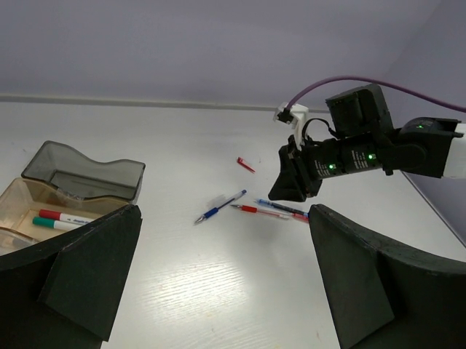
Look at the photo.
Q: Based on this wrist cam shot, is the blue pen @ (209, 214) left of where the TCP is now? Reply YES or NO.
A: YES
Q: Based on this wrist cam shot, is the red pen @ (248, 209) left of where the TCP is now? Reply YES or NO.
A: NO
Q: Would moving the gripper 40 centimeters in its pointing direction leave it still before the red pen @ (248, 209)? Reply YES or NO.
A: NO
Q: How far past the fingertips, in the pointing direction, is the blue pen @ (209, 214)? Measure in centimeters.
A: 19.9 centimeters
